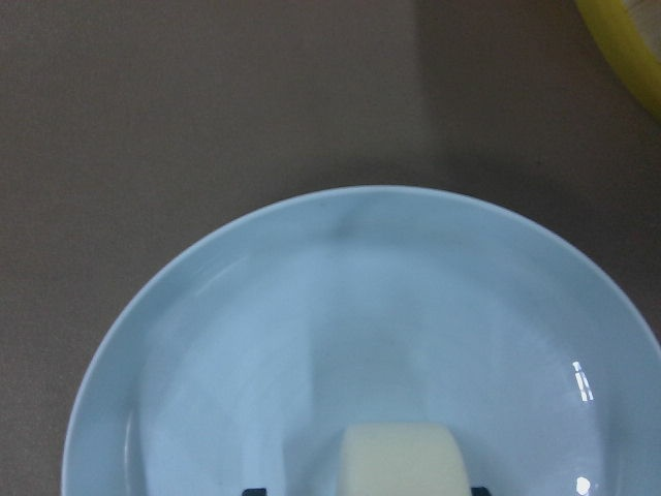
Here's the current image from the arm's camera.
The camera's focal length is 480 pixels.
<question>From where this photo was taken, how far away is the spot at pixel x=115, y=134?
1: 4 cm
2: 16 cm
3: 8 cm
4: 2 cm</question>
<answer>2</answer>
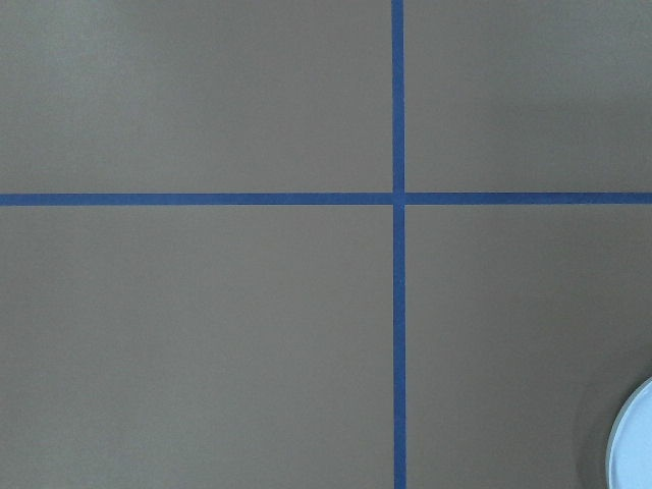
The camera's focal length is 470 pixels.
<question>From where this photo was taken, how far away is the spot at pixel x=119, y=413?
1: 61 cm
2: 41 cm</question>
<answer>2</answer>
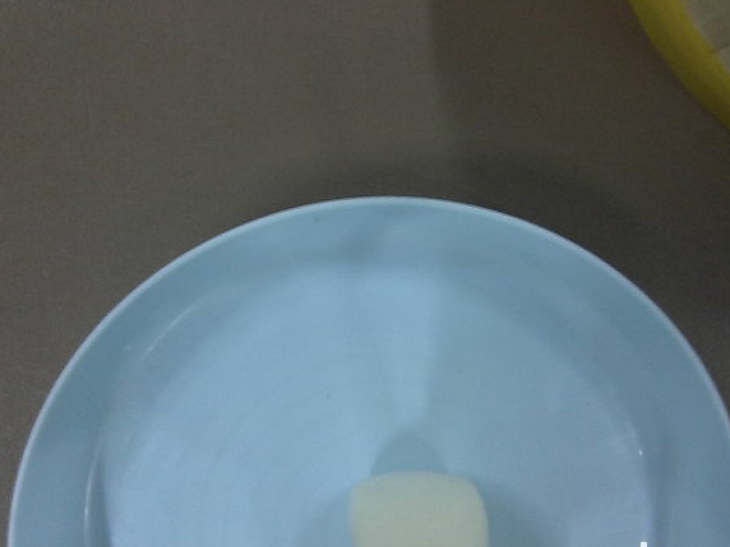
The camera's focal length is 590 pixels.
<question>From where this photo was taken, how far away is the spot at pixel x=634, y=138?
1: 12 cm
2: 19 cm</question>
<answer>2</answer>
